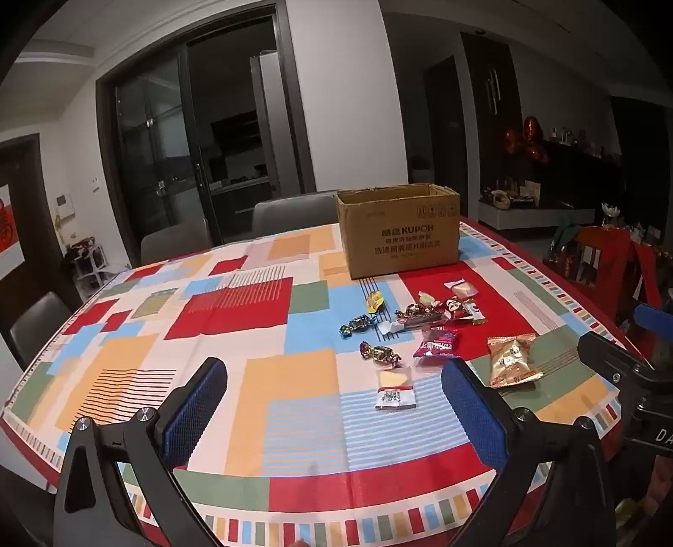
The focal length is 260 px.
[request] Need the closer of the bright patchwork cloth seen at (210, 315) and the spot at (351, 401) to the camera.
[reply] spot at (351, 401)
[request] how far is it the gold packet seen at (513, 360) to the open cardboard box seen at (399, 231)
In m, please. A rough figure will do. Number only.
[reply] 0.31
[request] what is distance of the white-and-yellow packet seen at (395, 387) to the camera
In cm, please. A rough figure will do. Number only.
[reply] 26
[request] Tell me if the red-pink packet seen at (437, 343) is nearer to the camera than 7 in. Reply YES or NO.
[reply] NO
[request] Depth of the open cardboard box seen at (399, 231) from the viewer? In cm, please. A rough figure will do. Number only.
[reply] 47
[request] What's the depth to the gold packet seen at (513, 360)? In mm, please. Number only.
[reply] 232
